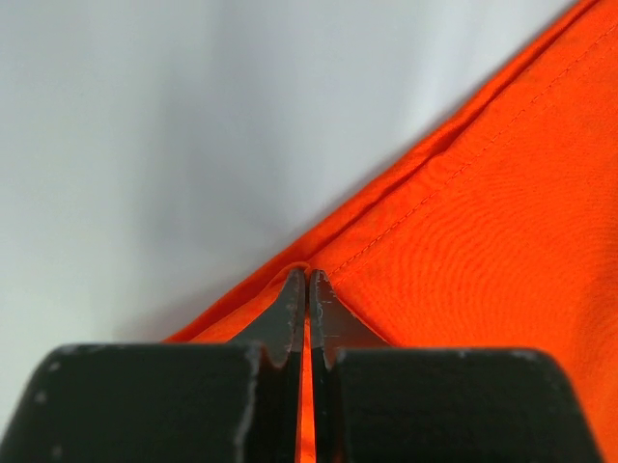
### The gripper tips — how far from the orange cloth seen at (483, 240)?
2.9in

